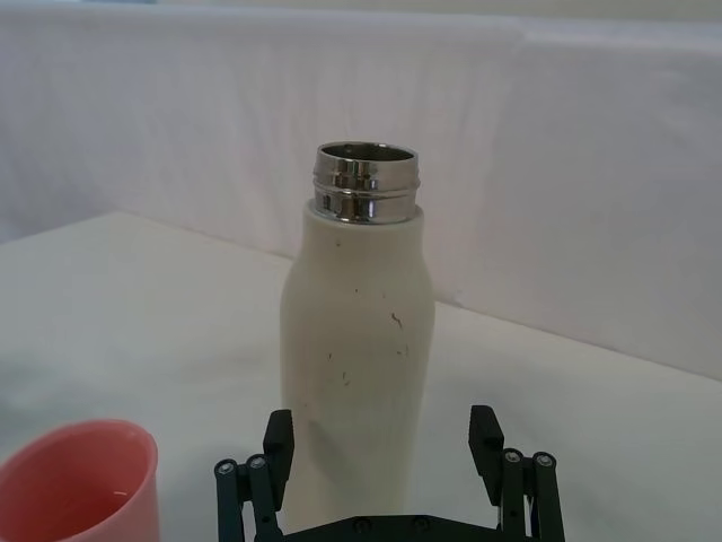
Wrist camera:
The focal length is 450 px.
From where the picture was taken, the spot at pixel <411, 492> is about 0.296 metres away.
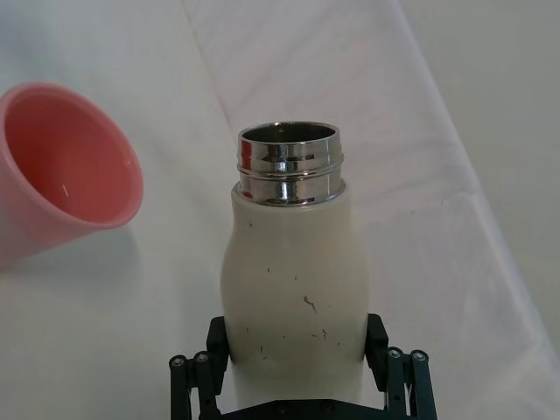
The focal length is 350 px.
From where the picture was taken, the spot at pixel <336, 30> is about 0.498 metres away.
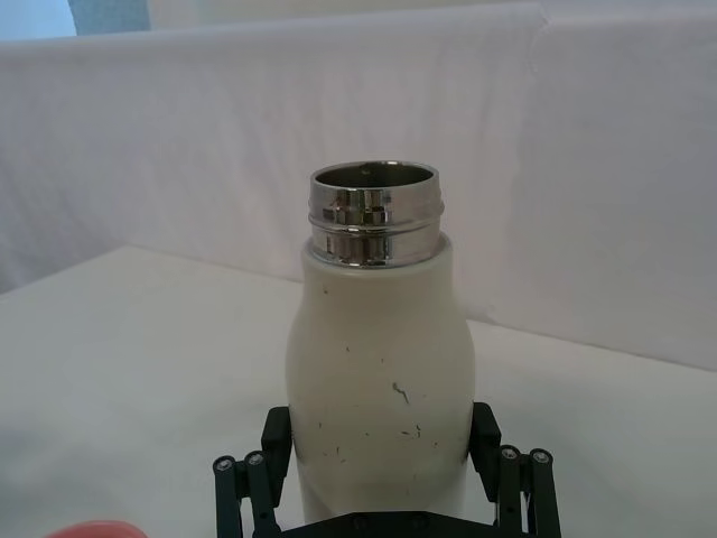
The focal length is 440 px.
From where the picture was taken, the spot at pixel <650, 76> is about 0.330 metres away.
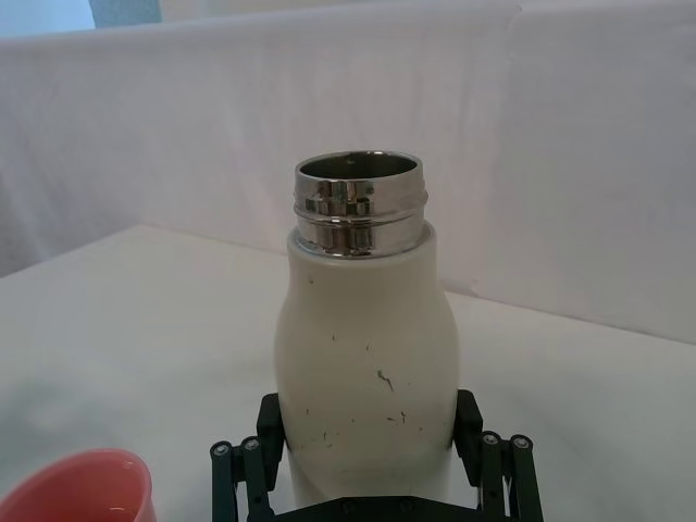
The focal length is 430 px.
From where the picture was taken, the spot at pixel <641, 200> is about 0.370 metres away.
